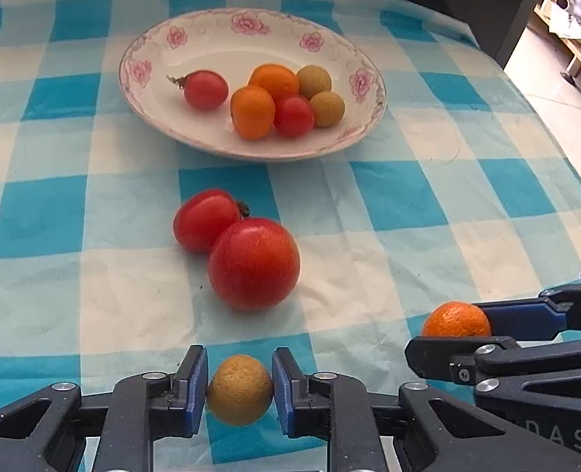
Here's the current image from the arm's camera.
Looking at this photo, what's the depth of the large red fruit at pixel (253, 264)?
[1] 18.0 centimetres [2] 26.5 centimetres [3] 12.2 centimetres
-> [1] 18.0 centimetres
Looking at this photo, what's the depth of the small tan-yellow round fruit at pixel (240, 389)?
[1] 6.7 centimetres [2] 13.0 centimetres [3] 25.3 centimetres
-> [2] 13.0 centimetres
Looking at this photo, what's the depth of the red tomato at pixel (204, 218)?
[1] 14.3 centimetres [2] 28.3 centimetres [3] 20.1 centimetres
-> [3] 20.1 centimetres
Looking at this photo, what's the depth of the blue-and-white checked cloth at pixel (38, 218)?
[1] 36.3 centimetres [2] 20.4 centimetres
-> [2] 20.4 centimetres
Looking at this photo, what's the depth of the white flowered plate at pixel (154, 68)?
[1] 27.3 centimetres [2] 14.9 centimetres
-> [1] 27.3 centimetres
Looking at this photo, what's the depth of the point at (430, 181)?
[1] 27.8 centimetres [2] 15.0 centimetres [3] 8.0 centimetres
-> [1] 27.8 centimetres
